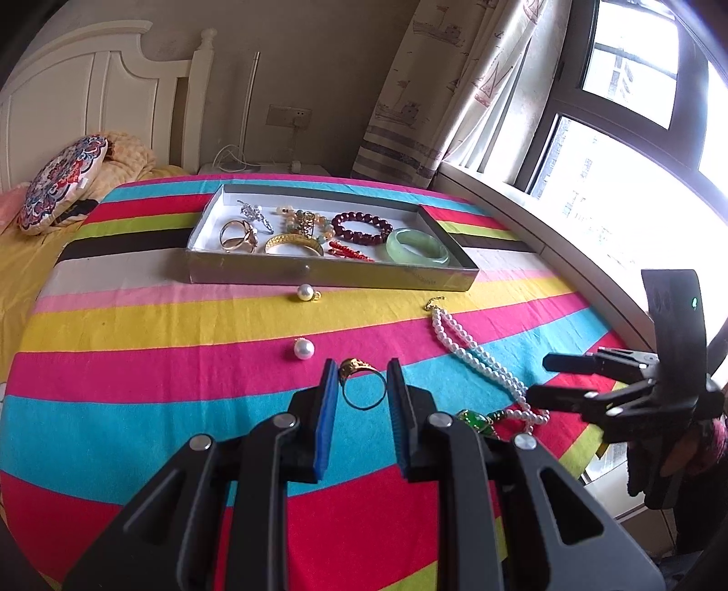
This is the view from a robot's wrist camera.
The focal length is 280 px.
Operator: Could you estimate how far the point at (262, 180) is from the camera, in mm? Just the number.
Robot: 431
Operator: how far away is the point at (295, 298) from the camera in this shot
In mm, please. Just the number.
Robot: 232
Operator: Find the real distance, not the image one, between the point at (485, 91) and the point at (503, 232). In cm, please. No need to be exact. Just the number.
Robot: 45
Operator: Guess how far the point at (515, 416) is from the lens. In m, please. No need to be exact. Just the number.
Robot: 0.18
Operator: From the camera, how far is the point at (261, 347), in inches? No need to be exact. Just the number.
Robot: 7
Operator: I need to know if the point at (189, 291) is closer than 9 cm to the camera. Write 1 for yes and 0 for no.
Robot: 0
